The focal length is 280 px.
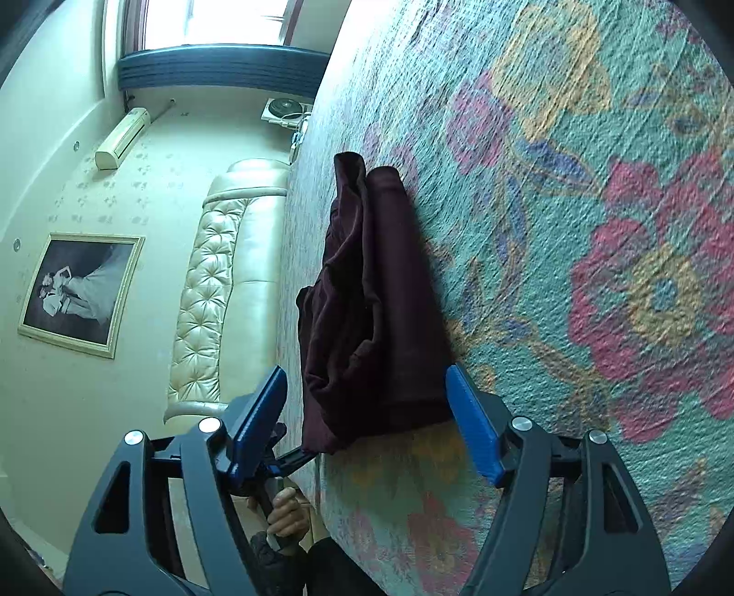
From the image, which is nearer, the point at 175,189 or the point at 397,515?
the point at 397,515

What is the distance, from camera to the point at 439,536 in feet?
0.405

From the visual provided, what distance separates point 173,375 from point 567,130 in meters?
1.704

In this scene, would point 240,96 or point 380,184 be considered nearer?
point 380,184

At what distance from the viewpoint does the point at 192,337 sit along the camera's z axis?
133.7cm

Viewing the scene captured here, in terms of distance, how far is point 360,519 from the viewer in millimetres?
234

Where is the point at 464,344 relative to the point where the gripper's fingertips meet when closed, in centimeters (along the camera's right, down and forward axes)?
(4.8, -1.3, 0.7)

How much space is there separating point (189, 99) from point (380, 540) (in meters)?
4.435

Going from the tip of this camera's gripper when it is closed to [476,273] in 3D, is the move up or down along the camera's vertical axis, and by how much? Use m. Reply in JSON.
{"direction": "up", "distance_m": 0.050}

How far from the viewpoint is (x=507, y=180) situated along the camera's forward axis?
0.363 feet

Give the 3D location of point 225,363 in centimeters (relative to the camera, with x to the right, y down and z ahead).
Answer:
(-71.4, 32.3, 127.8)

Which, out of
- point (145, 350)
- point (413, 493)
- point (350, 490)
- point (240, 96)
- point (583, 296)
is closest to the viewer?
point (583, 296)

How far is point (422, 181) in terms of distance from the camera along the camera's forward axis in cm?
18.6

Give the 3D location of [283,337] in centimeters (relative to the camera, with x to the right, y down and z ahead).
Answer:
(-34.9, 15.7, 113.5)

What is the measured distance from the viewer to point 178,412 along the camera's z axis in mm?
1126

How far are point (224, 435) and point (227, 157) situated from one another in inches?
116.34

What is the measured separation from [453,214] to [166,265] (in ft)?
7.318

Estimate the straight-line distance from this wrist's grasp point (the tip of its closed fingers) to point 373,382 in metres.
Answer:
0.026

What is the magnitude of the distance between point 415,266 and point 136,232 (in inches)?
102.64

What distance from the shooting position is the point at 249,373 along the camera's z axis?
4.123 ft

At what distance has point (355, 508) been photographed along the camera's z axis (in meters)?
0.253

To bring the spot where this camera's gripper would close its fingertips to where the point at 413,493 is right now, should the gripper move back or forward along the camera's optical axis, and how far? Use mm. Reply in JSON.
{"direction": "forward", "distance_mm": 31}

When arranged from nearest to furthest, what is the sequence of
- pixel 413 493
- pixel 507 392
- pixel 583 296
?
pixel 583 296 < pixel 507 392 < pixel 413 493

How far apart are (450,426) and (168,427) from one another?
156.1cm

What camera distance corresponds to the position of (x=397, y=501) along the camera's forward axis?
0.177 m

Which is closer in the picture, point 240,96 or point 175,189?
point 175,189

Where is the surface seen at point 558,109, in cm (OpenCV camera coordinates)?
(7.9, -7.9, 7.7)
